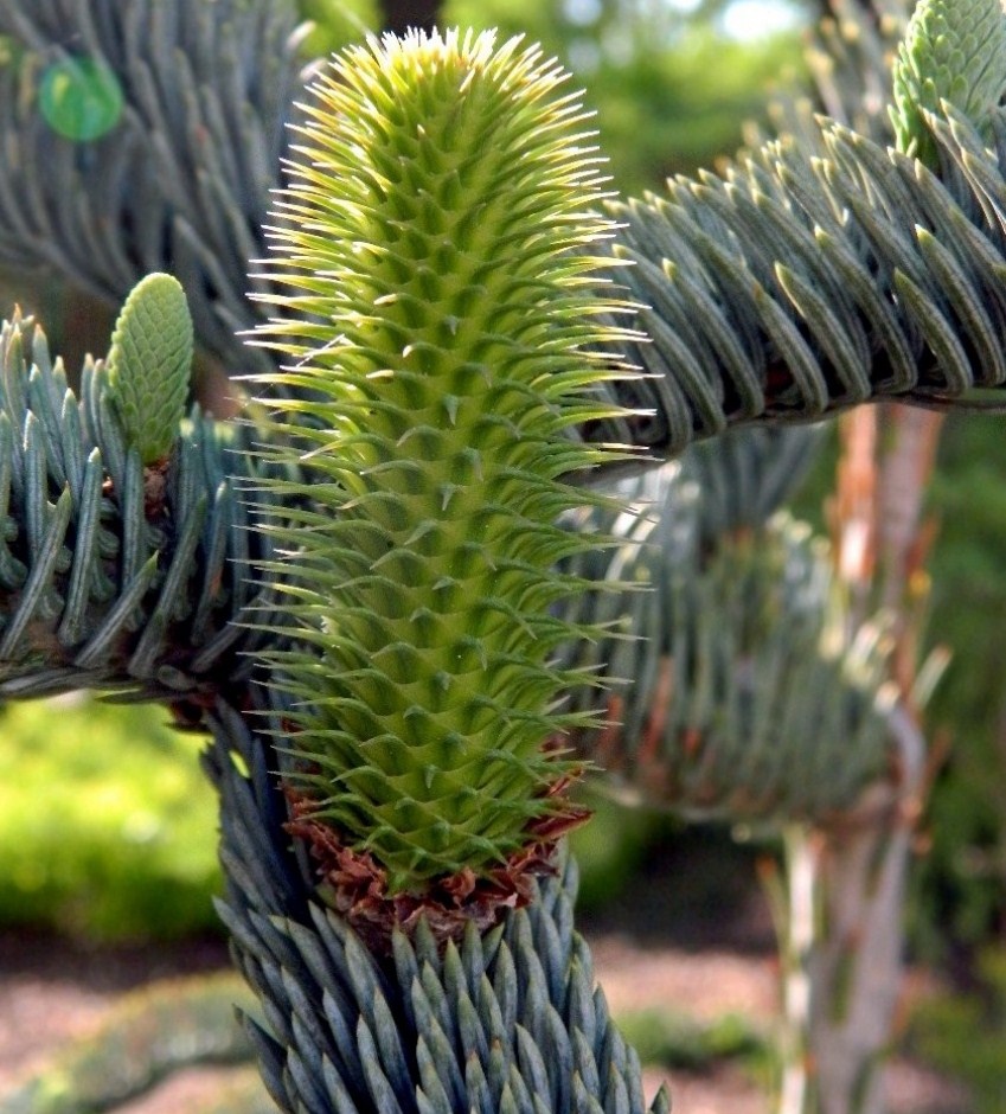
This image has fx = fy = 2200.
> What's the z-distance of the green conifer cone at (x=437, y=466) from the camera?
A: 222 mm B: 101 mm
A
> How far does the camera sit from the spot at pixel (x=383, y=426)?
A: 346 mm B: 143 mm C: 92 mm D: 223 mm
D
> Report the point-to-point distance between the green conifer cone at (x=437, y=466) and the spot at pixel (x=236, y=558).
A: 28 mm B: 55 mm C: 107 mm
A
